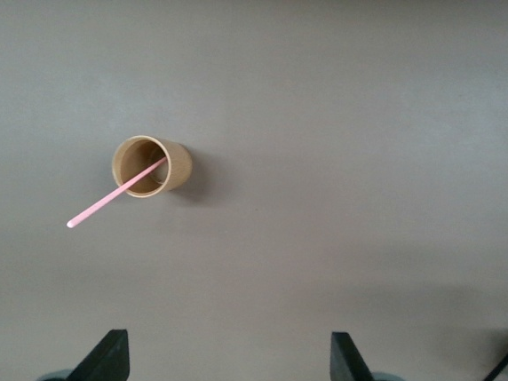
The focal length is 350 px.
**Question:** Which way must you shift to be aligned with the tan cup at (179, 165): left or right?
**Answer:** Left

**Question:** Q: in the gripper frame, how should the end effector translate to align with the chopstick at (99, 204), in centimetres?
**Answer:** 18.2 centimetres to the left, then 4.1 centimetres up

**Question:** Where does the tan cup at (179, 165) lie vertically with respect to the gripper's line of approach, according to the wrist camera, in centimetres?
**Answer:** 9.1 centimetres up

**Question:** Question for the scene: gripper goes 80 centimetres ahead in its facing direction — is the tan cup at (179, 165) still beyond it? True or false?
**Answer:** False

**Question:** Along the approach direction, how far is the chopstick at (99, 204) past the fingertips, in centimetres?
**Answer:** 27.2 centimetres

